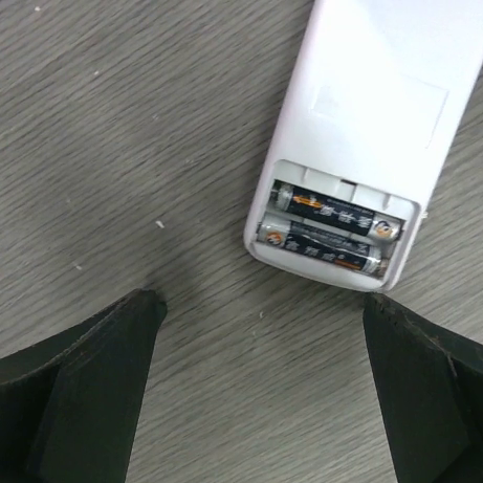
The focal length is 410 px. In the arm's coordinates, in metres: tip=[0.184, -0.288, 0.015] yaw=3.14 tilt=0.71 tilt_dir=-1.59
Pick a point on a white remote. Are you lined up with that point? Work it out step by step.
White remote: at (373, 115)
Spot straight below the gripper: (259, 300)
Error right in the image ≈ 0.034 m
Error up in the image ≈ 0.063 m
Image right, in the arm's axes = (cos(yaw), sin(yaw)) = (cos(3.14), sin(3.14)) = (-1.000, 0.002)
Image up, in the arm's axes = (-sin(yaw), cos(yaw)) = (-0.002, -1.000)
Move = error right × image right + error up × image up = 0.034 × (-1.000, 0.002) + 0.063 × (-0.002, -1.000) = (-0.034, -0.063) m
Goal = tip + move = (0.184, -0.288) + (-0.034, -0.063) = (0.150, -0.351) m
Length of the move = √((-0.034)² + (-0.063)²) = 0.072 m
Lined up (within 0.02 m)? 0.072 ≥ 0.02, so no
